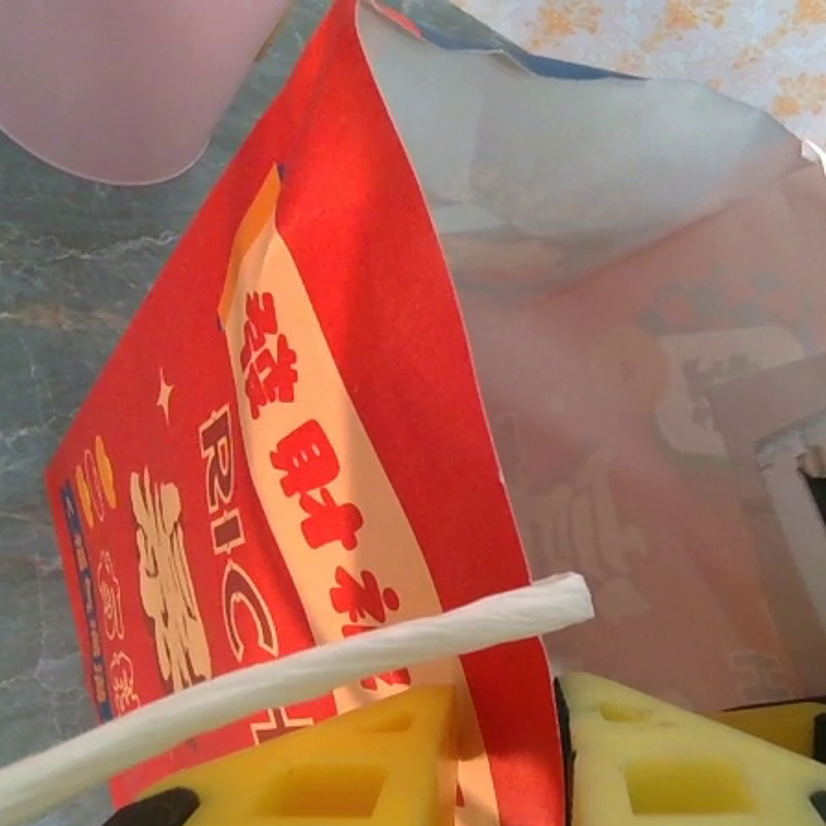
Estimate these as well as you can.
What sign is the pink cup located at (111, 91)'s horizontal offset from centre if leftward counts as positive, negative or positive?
positive
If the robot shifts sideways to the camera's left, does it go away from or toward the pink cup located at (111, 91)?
toward
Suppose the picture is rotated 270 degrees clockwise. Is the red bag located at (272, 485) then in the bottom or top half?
bottom
